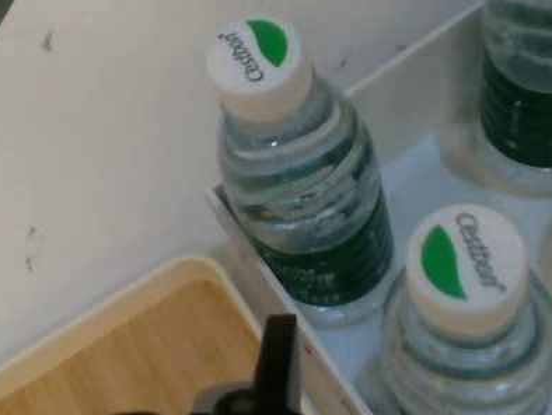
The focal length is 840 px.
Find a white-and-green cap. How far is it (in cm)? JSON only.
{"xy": [465, 260], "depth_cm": 22.3}
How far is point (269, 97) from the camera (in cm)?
26.0
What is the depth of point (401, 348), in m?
0.262
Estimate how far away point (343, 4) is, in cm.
51.2
